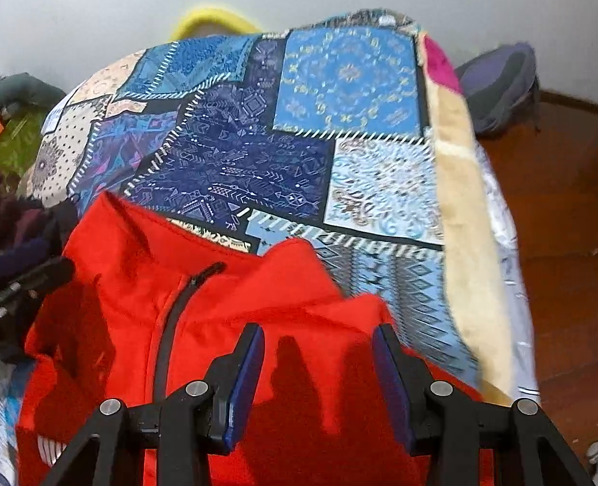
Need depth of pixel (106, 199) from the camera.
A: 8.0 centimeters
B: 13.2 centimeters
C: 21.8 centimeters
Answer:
C: 21.8 centimeters
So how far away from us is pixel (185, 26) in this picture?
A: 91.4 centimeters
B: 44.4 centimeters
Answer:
A: 91.4 centimeters
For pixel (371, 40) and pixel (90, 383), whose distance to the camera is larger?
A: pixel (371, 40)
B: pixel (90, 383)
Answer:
A: pixel (371, 40)
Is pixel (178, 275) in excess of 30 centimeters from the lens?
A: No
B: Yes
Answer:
A: No
